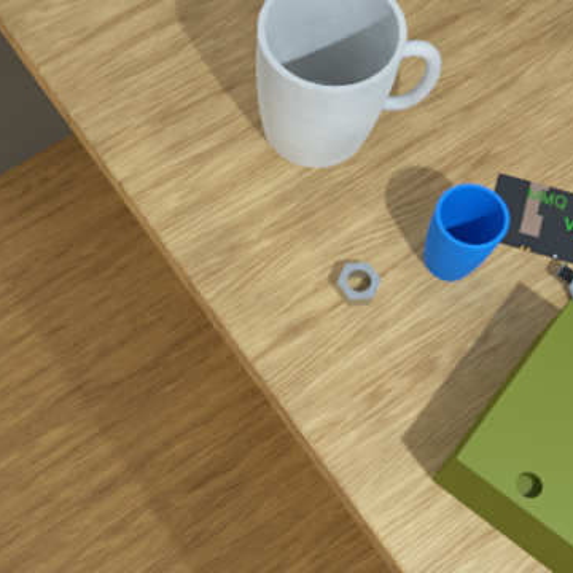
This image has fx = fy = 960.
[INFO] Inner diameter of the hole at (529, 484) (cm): 1.5 centimetres
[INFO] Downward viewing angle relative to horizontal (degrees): 67 degrees
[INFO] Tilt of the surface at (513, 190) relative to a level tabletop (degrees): 0 degrees
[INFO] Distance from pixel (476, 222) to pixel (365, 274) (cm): 8.0 centimetres
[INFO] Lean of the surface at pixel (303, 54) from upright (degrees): 7 degrees
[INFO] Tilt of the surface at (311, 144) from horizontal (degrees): 84 degrees
